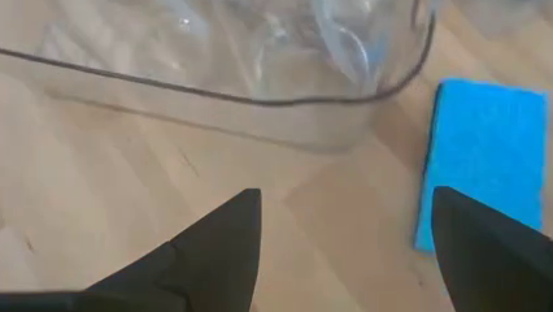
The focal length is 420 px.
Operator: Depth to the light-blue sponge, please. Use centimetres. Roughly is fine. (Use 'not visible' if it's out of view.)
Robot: Its depth is about 23 cm.
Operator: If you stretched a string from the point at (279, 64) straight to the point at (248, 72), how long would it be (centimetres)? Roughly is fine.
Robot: That's roughly 2 cm.
